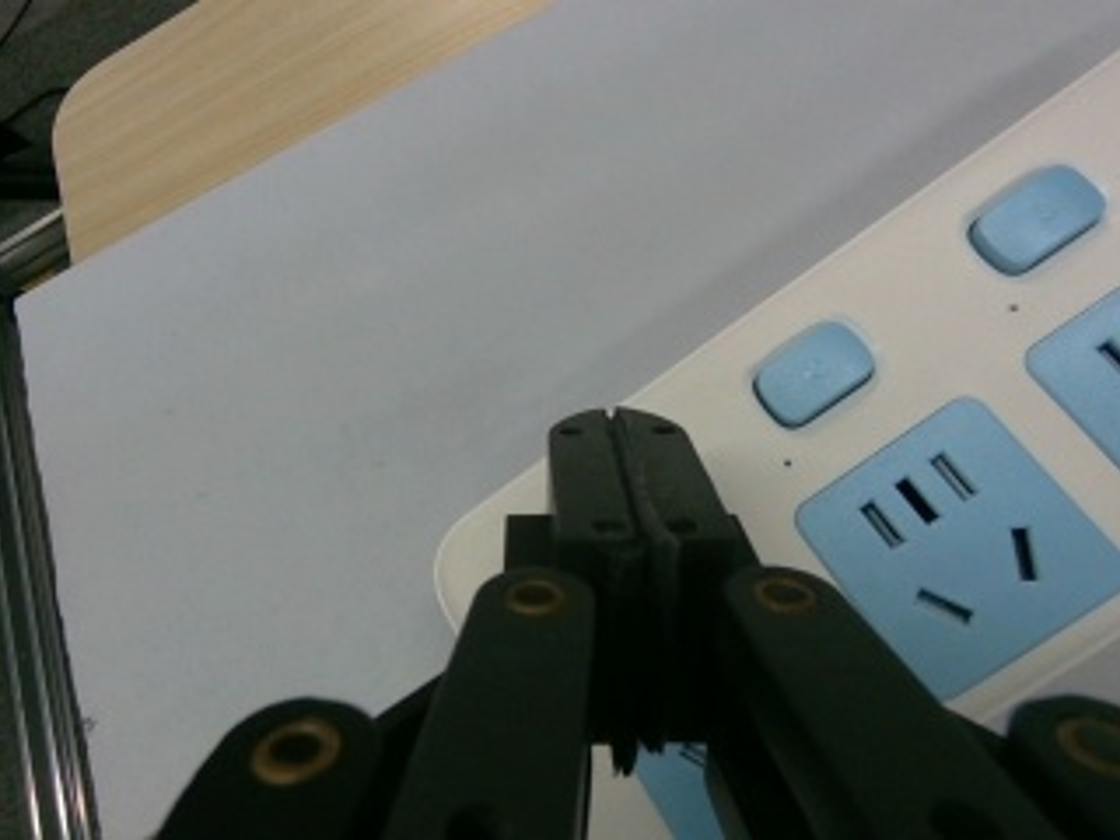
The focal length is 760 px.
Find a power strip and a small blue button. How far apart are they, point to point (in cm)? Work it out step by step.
Power strip: at (985, 418), depth ~ 11.5 cm
Small blue button: at (1048, 211), depth ~ 11.8 cm
Offset across the image ~ 3.4 cm
Depth offset = 11.8 - 11.5 = 0.3 cm
Straight-line distance = sqrt(offset across the image**2 + depth offset**2) = sqrt(3.4**2 + 0.3**2) = 3.4 cm
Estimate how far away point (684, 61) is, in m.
0.180
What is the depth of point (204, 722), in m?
0.173
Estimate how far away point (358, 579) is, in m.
0.171
